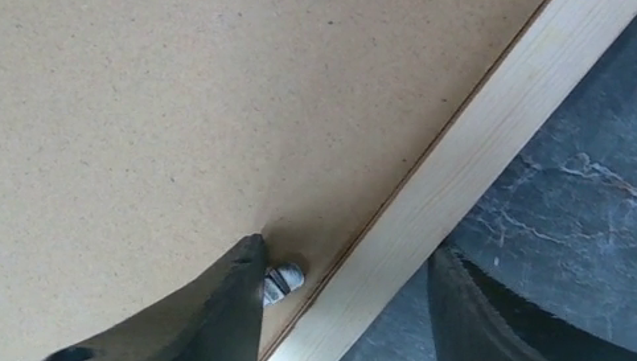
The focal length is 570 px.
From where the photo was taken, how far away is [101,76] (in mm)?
154

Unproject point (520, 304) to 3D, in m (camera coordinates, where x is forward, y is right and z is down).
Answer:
(0.094, 0.034, 0.021)

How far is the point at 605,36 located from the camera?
0.401 feet

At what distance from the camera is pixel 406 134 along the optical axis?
14.0 cm

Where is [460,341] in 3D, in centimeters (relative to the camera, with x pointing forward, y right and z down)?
(10.1, 2.6, 2.9)

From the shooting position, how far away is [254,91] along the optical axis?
0.146 metres

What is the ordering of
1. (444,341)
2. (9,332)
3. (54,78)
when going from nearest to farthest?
(444,341), (54,78), (9,332)

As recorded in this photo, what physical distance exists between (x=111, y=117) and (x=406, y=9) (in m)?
0.084

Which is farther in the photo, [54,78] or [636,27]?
[54,78]

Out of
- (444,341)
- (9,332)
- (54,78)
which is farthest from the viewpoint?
(9,332)

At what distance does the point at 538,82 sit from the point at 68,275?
0.146 metres

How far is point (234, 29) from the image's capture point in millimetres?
142

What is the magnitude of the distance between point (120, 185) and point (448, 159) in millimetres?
91

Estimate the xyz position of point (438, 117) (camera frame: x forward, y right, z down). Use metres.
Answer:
(0.137, 0.029, -0.015)

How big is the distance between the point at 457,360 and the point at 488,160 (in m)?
0.052

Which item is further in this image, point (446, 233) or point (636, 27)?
point (446, 233)

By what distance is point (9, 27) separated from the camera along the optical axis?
0.156 meters

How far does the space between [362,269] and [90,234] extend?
81mm

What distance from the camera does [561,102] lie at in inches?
5.26

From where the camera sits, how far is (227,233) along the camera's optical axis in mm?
160

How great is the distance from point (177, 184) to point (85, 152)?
2.8 centimetres

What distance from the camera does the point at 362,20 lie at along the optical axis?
135 mm
